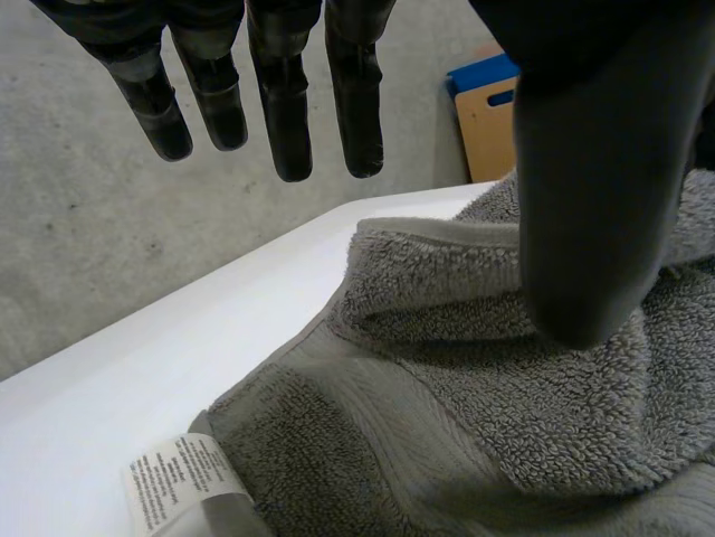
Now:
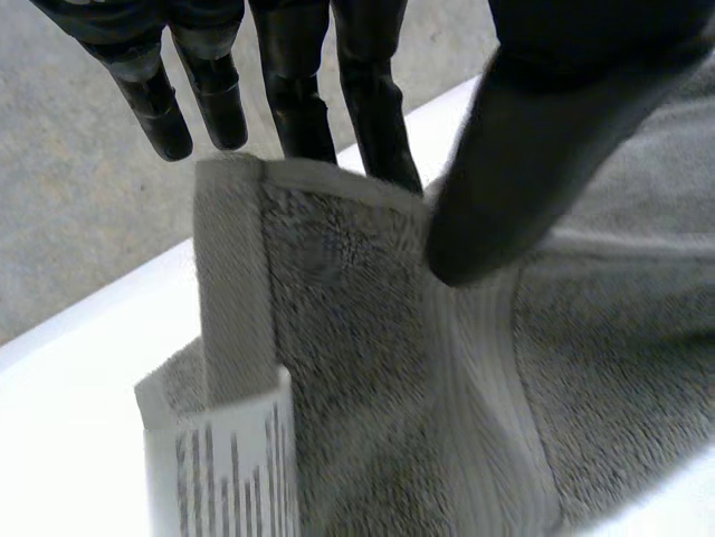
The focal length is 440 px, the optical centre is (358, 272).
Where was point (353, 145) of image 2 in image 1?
[138, 312]
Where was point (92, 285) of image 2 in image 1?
out of view
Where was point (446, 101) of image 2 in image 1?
[259, 257]
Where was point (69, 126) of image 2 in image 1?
out of view
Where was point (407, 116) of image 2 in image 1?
[214, 273]
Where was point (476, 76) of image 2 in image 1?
[298, 227]
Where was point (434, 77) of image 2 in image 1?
[248, 229]
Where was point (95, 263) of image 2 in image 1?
out of view
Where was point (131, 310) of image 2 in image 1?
out of view
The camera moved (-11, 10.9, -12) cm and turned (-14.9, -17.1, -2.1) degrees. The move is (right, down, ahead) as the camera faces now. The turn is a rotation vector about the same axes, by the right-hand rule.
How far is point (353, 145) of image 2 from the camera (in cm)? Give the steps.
In image 1: (138, 312)
Lens distortion: small
With the camera's turn undone = (138, 312) rotated by (14.9, 17.1, 2.1) degrees = (284, 192)
Parallax in x = 284 − 353 = -69 px
Pixels from centre = 284 − 358 = -74 px
Depth = (focal length × move right − pixels from centre × move ahead) ÷ parallax = (440 × (-11) − (-74) × (-12)) ÷ (-69) = (-4840 − 888) ÷ (-69) = -5728 ÷ (-69) = 83.0 cm
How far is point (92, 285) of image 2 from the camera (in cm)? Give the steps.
In image 1: out of view, so can't triangulate
Estimated depth ≈ 65.2 cm
